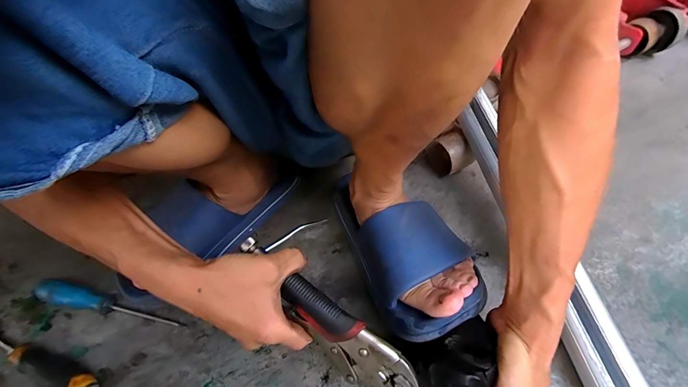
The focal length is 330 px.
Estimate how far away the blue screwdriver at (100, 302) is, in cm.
40.4
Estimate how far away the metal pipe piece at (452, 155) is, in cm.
52.7
